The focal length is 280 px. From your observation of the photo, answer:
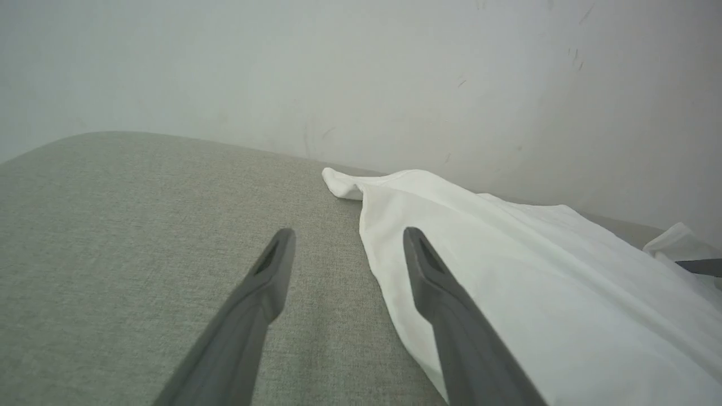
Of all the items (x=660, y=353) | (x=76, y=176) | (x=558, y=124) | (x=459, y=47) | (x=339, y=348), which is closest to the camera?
(x=339, y=348)

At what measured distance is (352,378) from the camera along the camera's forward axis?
0.133m

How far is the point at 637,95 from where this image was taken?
1.487 ft

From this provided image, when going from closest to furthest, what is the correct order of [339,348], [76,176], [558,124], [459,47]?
[339,348] < [76,176] < [459,47] < [558,124]

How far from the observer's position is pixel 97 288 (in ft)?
0.482

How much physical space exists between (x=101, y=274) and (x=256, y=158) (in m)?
0.193

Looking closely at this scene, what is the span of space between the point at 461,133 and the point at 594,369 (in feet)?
1.290

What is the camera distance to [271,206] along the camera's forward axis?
239 mm

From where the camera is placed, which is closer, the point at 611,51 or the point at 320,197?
the point at 320,197

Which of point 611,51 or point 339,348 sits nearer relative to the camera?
point 339,348

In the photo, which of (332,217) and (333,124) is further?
(333,124)

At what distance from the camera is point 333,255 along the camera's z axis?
0.653 ft

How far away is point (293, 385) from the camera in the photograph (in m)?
0.127

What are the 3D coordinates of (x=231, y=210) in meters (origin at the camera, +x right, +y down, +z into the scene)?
(-0.103, 0.013, 0.223)

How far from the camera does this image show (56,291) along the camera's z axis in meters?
0.140

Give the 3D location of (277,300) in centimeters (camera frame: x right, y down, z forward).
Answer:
(-2.3, 3.0, 7.9)

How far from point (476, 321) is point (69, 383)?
0.555ft

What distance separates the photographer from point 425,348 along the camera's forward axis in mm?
146

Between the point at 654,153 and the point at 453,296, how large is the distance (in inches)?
28.52

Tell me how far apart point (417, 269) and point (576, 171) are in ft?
2.030

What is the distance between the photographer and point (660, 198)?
1.920 feet

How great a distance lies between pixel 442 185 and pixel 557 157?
35.7 centimetres

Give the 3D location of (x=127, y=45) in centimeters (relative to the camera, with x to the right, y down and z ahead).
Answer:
(-33.9, -21.9, 38.8)
